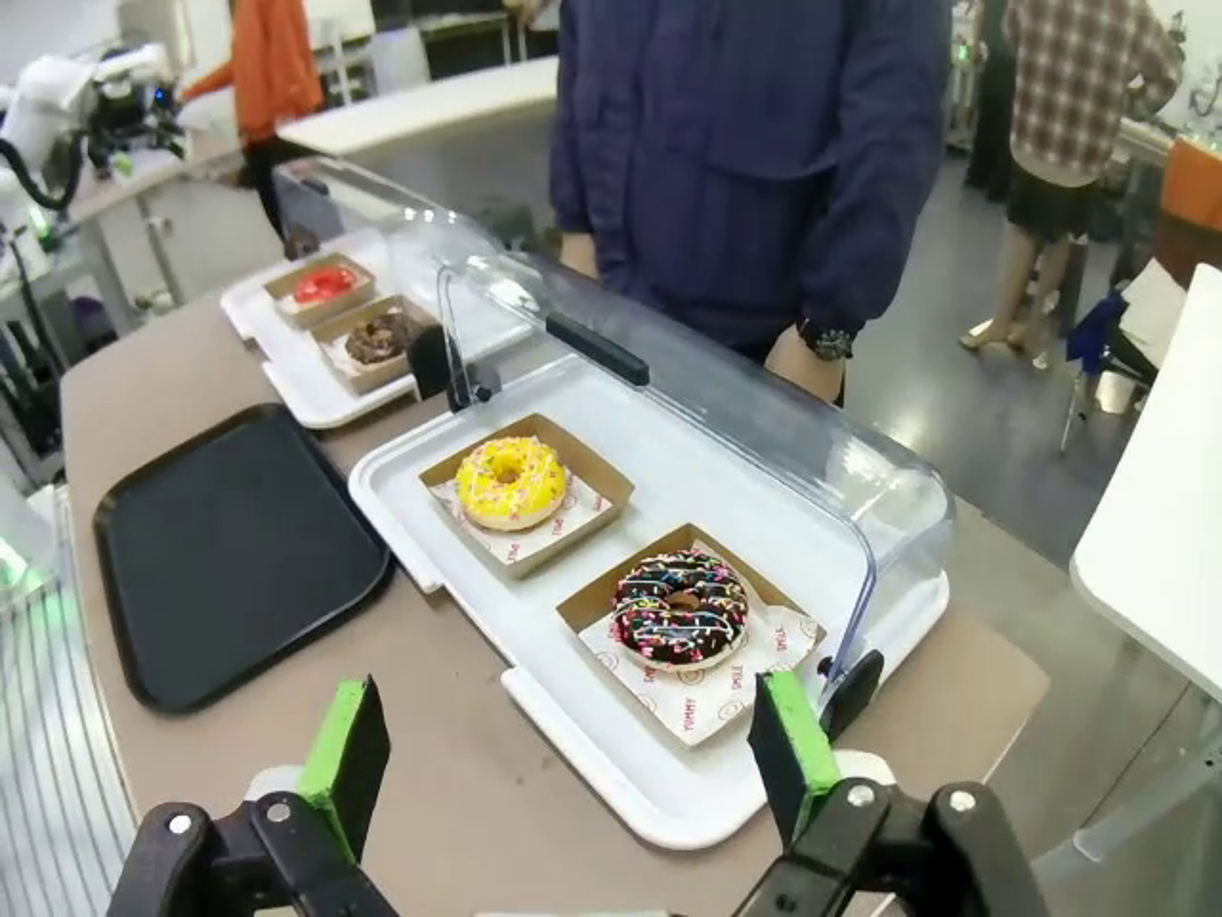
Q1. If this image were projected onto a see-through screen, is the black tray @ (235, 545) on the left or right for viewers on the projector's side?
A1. left

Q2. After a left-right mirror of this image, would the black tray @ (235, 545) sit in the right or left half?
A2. right

